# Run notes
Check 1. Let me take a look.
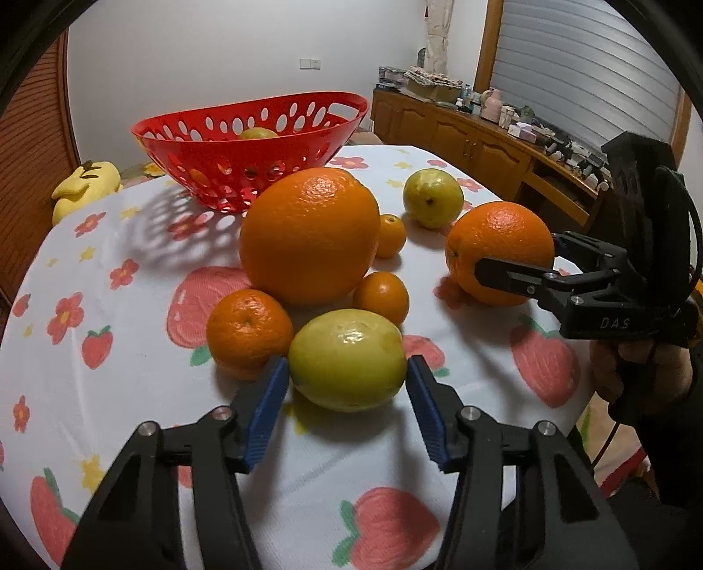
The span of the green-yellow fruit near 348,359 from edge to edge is 50 mm.
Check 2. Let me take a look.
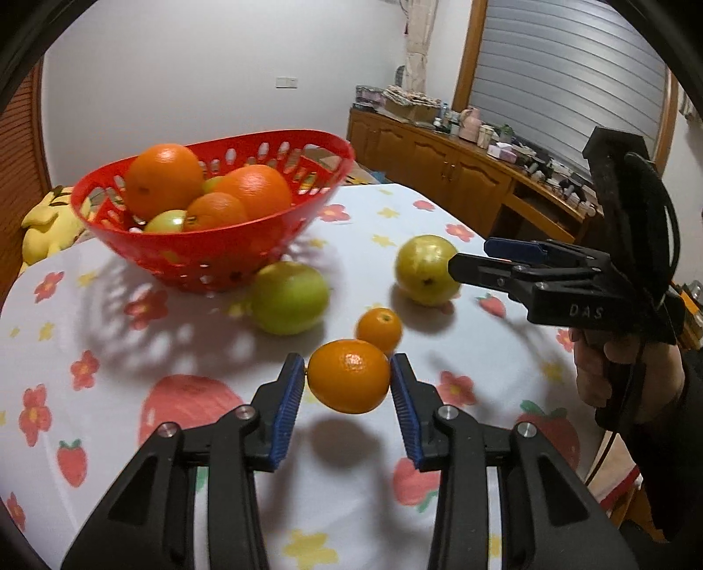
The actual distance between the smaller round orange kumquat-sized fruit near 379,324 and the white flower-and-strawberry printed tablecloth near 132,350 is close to 179 mm.
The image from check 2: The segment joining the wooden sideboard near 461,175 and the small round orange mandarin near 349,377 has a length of 1517 mm.
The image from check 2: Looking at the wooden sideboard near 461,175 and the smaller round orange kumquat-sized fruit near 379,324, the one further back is the wooden sideboard.
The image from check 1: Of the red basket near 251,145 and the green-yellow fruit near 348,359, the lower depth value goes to the green-yellow fruit.
